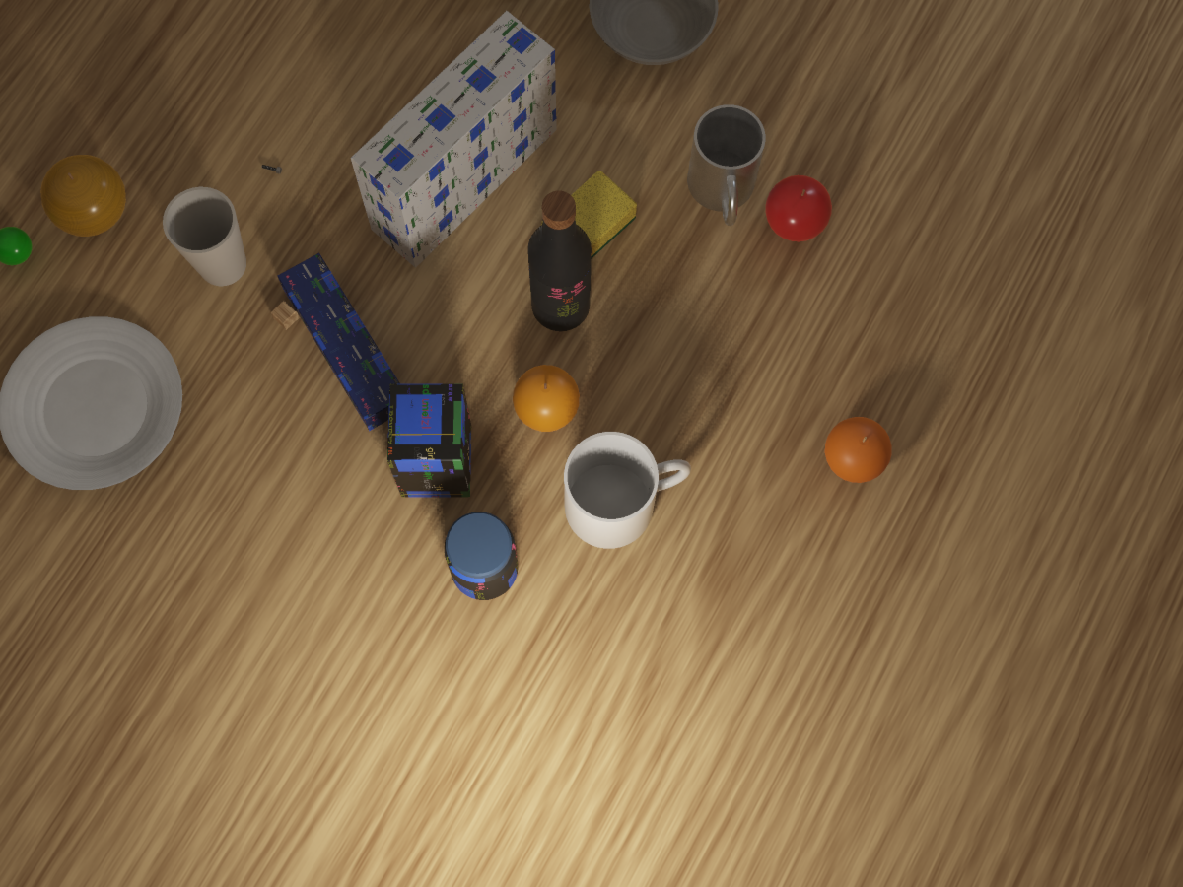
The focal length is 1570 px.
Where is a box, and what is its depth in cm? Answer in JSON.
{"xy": [430, 440], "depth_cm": 143.9}
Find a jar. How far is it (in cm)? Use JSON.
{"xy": [481, 556], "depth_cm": 143.0}
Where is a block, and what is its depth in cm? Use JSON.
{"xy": [285, 314], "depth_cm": 159.0}
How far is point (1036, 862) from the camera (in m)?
1.459
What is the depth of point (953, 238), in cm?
164.4
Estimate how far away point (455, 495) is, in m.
1.549
